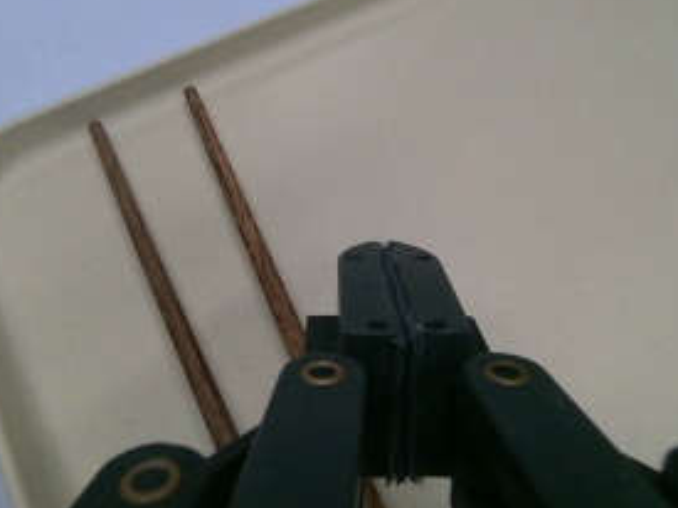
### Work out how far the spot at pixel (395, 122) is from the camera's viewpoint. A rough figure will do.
0.18 m

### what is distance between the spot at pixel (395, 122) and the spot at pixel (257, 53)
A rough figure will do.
0.06 m

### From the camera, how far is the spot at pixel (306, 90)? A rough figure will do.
0.19 m

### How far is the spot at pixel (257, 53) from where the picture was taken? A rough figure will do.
0.20 m

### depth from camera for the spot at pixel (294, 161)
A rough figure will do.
0.17 m

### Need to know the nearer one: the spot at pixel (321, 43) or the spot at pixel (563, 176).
The spot at pixel (563, 176)

